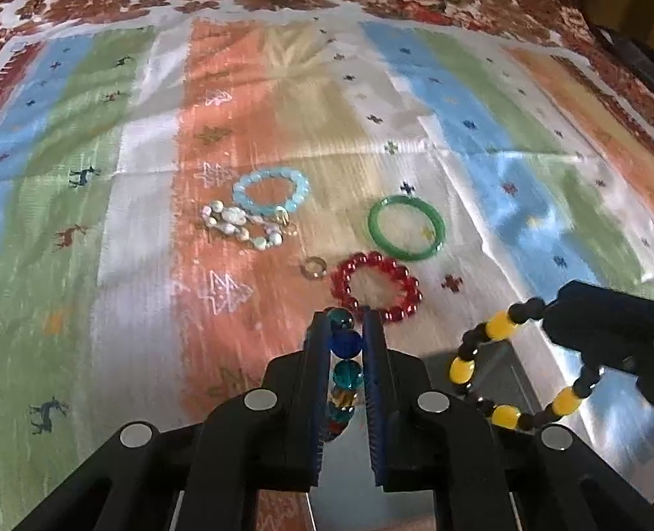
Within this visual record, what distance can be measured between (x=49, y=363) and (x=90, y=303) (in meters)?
0.060

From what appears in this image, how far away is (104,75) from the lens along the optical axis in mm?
465

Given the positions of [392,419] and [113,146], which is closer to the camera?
[392,419]

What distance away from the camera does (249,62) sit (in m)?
0.521

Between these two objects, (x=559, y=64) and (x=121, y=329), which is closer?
(x=121, y=329)

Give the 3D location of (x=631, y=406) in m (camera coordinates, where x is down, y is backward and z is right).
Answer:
(0.139, -0.276, 0.278)

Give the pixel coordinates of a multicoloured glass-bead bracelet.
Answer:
[346,344]

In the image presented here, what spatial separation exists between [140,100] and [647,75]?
1270mm

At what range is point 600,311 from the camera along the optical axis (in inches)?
4.64

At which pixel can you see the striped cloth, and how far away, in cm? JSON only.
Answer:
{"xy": [45, 255], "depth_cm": 29.5}

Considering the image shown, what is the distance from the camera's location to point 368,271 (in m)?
0.340

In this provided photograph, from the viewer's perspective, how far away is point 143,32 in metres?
0.549

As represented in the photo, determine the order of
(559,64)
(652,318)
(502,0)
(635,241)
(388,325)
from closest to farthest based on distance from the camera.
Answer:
(652,318) → (388,325) → (635,241) → (559,64) → (502,0)

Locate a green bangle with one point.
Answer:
(407, 229)

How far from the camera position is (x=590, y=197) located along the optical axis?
46.0 centimetres

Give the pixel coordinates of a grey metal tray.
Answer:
[358,509]

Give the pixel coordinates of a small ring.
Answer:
(314,266)

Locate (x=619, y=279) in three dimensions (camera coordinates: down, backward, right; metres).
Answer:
(0.024, -0.374, 0.335)

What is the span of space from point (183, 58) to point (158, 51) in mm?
51

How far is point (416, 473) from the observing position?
6.8 cm

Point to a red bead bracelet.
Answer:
[376,288]

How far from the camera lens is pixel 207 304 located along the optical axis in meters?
0.298

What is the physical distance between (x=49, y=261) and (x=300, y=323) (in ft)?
0.748
